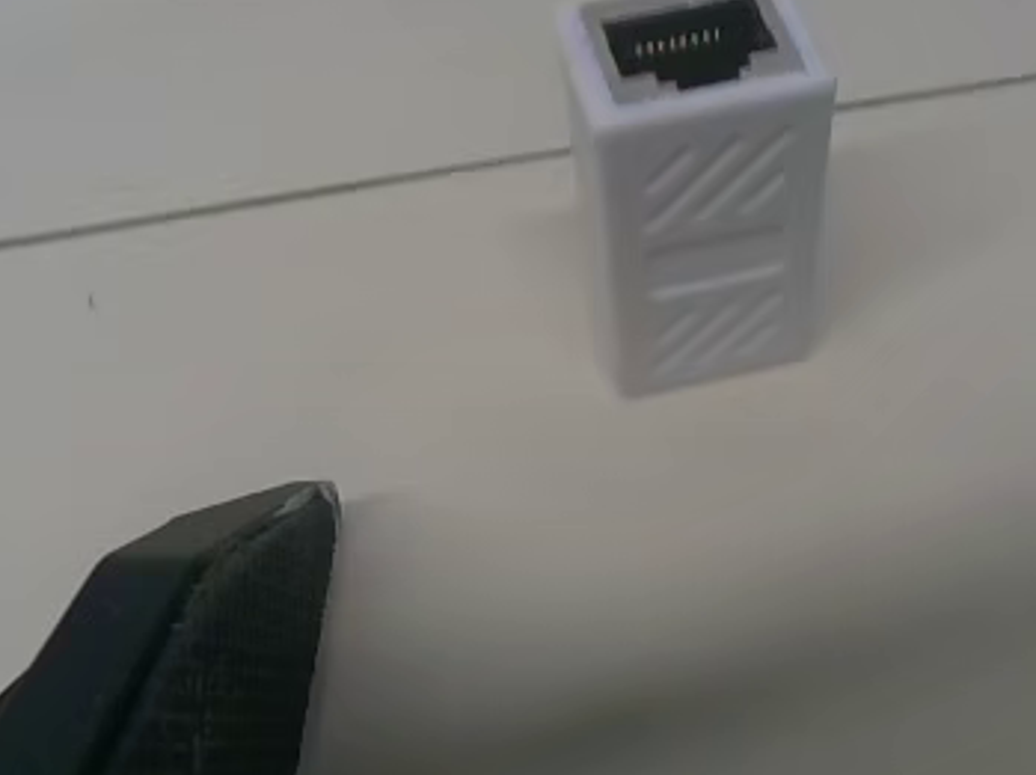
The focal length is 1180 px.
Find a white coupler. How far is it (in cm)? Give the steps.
Position in the image: (699, 182)
Opposite edges: (593, 201), (827, 159)
Size in pixels = sqrt((827 - 593)^2 + (201 - 159)^2) = 238 px
True size: about 2.1 cm
Distance from the camera = focal length * true size / size in pixels = 1180 * 2.1 / 238 = 10.4 cm
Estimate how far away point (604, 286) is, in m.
0.11
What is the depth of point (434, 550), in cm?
10.9
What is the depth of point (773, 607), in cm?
10.4
